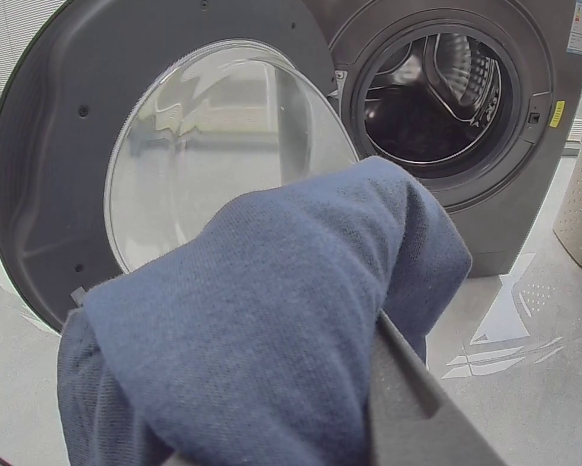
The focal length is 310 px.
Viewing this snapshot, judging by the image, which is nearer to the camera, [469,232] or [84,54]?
[84,54]

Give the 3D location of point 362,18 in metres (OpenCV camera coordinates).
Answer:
(0.105, -0.318, 0.378)

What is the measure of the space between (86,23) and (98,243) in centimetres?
16.2

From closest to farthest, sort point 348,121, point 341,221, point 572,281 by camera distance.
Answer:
point 341,221 < point 348,121 < point 572,281

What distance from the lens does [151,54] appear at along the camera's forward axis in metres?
0.194

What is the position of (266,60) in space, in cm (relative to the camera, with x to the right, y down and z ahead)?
(-2.9, -17.6, 28.7)

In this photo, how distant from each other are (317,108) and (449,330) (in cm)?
60.7

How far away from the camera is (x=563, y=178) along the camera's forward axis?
3.437 feet

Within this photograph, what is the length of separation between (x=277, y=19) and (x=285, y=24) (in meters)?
0.015

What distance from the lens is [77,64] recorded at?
0.157m

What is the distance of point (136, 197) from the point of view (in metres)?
0.250

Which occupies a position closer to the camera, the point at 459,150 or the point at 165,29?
the point at 165,29

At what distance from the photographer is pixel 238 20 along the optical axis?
0.236 metres

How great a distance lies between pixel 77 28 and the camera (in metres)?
0.147

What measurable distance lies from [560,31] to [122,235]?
26.63 inches

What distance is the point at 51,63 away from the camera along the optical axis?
15.0cm

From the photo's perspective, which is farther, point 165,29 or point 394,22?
point 394,22

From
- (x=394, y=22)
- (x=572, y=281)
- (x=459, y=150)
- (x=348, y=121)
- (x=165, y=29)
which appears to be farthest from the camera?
(x=572, y=281)

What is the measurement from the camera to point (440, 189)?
1.883ft

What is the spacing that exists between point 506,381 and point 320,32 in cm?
75.2

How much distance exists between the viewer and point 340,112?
1.625 ft

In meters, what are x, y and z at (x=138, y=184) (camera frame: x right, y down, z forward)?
(-0.128, -0.035, 0.247)

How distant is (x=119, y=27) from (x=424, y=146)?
0.645 meters
